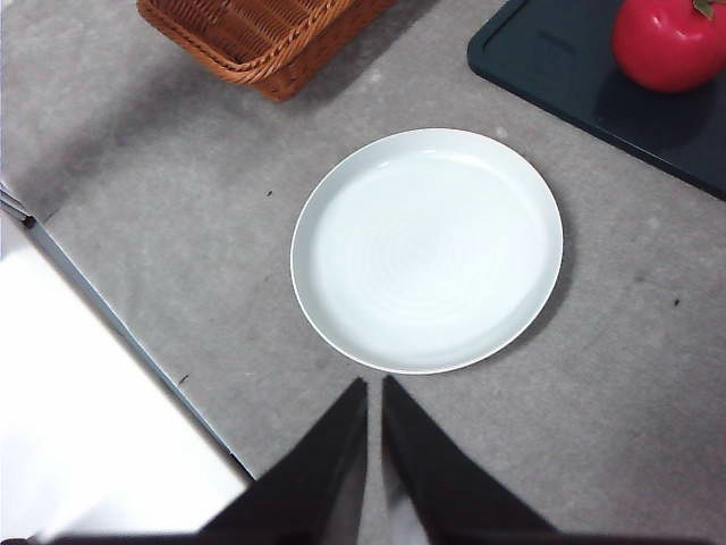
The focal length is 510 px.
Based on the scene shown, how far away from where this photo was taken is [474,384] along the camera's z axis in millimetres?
319

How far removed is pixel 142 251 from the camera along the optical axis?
42.2 centimetres

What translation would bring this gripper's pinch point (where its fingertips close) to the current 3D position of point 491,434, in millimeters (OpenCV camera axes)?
(70, 68, 182)

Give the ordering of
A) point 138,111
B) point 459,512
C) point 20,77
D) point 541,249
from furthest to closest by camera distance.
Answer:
point 20,77 → point 138,111 → point 541,249 → point 459,512

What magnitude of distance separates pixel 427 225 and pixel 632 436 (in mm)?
183

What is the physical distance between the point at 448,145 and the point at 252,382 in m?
0.222

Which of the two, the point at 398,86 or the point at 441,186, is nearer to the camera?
the point at 441,186

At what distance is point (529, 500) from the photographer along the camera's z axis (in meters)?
0.288

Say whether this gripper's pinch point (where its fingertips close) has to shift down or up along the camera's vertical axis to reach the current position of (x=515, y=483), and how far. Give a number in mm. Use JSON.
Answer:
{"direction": "down", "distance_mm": 91}

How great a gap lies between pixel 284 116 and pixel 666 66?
290mm

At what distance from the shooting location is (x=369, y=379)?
335mm

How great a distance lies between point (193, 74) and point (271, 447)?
0.361 metres

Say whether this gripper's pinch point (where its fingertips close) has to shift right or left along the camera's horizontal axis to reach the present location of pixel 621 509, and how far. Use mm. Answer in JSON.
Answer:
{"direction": "right", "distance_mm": 133}

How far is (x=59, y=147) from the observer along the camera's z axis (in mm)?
498

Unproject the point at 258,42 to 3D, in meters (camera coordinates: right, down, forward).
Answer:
(-0.107, -0.215, 0.483)

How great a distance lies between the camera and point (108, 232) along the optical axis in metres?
0.440

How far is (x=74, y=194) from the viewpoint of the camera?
467 mm

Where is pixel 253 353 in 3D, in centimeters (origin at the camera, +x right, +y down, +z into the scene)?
(-8.4, 5.8, 36.2)

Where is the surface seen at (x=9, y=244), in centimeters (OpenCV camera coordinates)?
(-32.4, -2.4, 45.9)

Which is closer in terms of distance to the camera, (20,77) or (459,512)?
(459,512)

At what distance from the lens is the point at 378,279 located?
0.360 m

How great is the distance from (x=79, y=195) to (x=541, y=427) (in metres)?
0.429

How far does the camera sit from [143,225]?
0.433 meters

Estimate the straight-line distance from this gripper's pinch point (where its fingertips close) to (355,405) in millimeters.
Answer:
18

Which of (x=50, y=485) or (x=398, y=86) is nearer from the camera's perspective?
(x=50, y=485)

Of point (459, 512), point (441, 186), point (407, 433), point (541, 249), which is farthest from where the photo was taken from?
point (441, 186)

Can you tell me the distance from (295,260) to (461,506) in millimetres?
304
